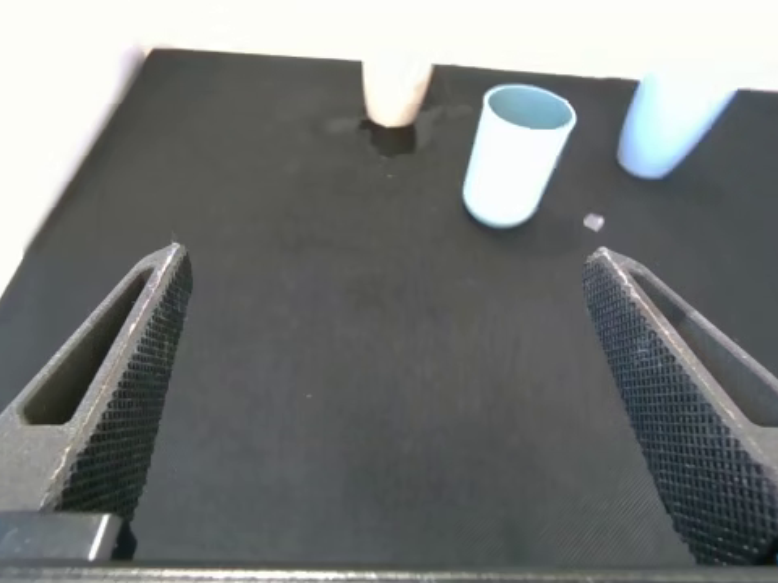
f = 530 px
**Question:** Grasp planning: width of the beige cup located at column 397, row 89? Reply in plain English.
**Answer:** That'd be about 0.065 meters.

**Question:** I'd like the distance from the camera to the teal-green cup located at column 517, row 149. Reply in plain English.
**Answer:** Looks like 0.393 meters.

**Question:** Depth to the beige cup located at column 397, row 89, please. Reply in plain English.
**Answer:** Roughly 0.526 meters from the viewpoint.

